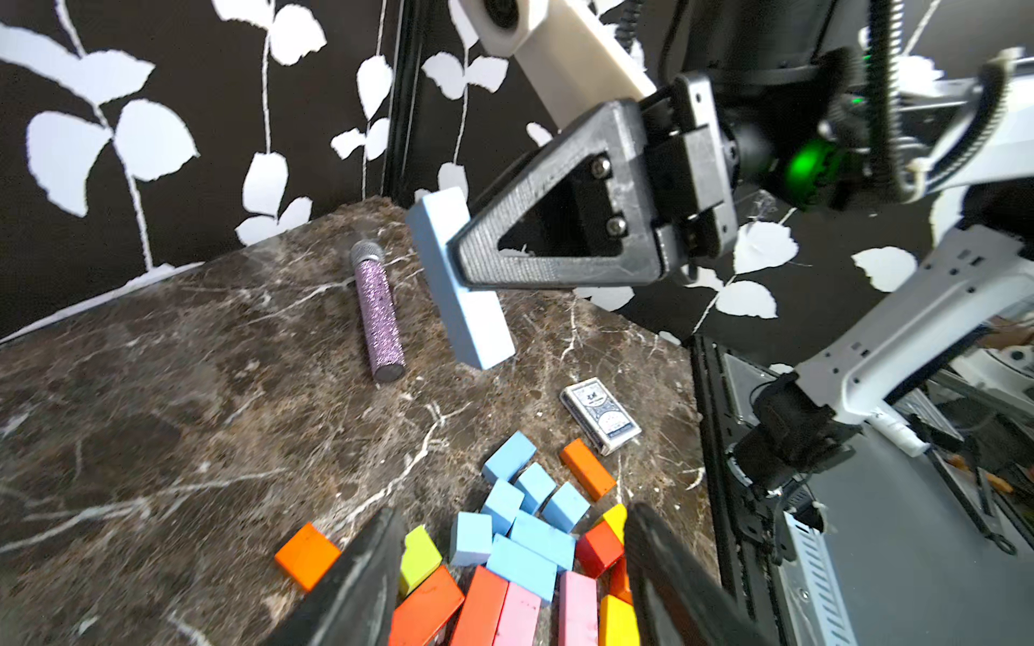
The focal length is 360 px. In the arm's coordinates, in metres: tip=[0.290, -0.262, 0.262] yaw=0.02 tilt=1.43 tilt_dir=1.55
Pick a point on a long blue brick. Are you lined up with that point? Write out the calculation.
Long blue brick: pixel (475, 324)
Spot straight below the gripper: below the picture
Gap right in the picture ≈ -0.016 m
Gap up in the picture ≈ 0.052 m
Picture right, in the arm's axes = (cos(yaw), sin(yaw)) = (cos(0.02), sin(0.02)) = (1.000, 0.020)
Picture up, in the arm's axes = (-sin(yaw), cos(yaw)) = (-0.020, 1.000)
Move = gap right × picture right + gap up × picture up = -0.016 × (1.000, 0.020) + 0.052 × (-0.020, 1.000) = (-0.017, 0.052) m
Target = tip + move = (0.290, -0.262) + (-0.017, 0.052) = (0.273, -0.210) m
Distance to move = √((-0.017)² + 0.052²) = 0.055 m
Lined up (within 0.02 m)? 0.055 ≥ 0.02, so no
